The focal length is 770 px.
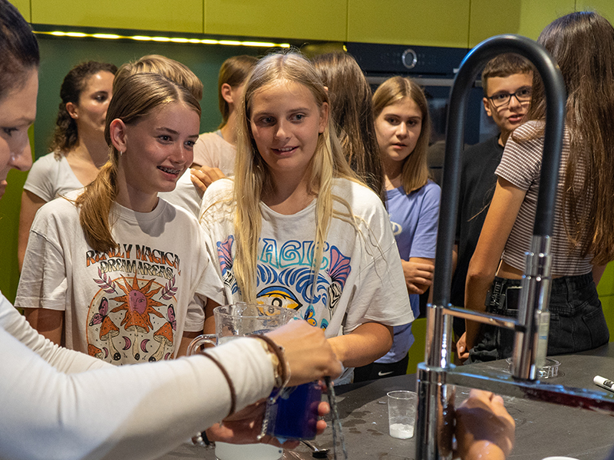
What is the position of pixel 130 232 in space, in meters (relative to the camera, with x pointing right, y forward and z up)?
(-0.35, 1.51, -0.01)

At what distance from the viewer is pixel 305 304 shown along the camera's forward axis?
5.02 ft

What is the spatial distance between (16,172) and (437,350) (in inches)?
94.6

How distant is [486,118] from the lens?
3.50m

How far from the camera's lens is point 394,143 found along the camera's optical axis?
2.52 meters

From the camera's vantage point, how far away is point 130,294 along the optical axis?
1.48 metres

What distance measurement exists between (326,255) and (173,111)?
425mm

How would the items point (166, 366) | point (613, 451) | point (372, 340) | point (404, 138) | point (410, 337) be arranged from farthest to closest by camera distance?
point (404, 138) → point (410, 337) → point (372, 340) → point (166, 366) → point (613, 451)

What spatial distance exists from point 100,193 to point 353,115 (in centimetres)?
94

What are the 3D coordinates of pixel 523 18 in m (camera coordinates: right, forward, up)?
(0.98, 3.59, 0.96)

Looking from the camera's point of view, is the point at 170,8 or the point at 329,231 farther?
the point at 170,8

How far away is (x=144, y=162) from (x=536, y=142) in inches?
33.6

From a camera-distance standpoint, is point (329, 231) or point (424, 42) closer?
point (329, 231)

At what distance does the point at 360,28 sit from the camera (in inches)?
125

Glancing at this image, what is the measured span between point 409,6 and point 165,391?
2.87 m

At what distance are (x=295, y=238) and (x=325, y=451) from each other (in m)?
0.59

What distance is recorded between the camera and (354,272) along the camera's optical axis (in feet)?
5.04

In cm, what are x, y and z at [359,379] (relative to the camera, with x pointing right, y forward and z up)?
(14, 204, -39)

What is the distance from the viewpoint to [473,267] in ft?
6.06

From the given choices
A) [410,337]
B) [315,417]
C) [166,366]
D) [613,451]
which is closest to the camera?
[613,451]

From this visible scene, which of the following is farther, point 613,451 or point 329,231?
point 329,231

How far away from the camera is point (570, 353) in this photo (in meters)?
1.66

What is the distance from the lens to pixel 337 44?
10.3 ft
